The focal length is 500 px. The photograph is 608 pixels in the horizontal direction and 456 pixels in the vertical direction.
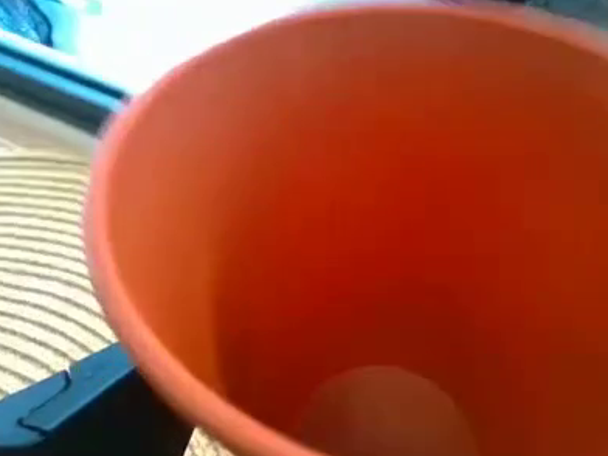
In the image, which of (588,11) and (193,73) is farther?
(588,11)

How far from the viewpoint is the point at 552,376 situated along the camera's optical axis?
0.321 feet

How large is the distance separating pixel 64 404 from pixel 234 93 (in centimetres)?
5.0

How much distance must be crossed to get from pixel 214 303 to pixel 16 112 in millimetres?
219

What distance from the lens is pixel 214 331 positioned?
0.089 meters

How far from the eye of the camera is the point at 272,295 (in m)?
0.107

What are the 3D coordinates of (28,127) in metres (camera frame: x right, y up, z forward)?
(-0.126, 0.046, 0.248)

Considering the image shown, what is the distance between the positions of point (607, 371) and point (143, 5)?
256.8 cm

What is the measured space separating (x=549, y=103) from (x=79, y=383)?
8.5 centimetres

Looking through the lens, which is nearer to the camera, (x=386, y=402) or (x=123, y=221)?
(x=123, y=221)

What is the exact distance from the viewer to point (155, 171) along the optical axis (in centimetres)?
7.1

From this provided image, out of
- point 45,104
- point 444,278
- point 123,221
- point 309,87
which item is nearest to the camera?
point 123,221

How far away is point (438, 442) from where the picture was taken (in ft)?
0.406

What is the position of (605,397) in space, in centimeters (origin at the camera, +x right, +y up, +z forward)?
(5.4, -3.1, 8.4)

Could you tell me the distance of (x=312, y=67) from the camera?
86 millimetres

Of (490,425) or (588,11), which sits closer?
(490,425)

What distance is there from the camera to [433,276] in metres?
0.114

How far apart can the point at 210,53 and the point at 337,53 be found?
0.022 m

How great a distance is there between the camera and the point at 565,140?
8.3 centimetres

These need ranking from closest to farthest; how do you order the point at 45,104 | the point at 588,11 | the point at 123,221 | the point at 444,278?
the point at 123,221, the point at 444,278, the point at 45,104, the point at 588,11

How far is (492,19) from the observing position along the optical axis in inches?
3.15

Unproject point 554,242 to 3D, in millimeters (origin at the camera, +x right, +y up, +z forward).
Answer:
(48, -3, 92)

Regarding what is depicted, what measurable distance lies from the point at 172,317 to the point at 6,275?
0.141 meters
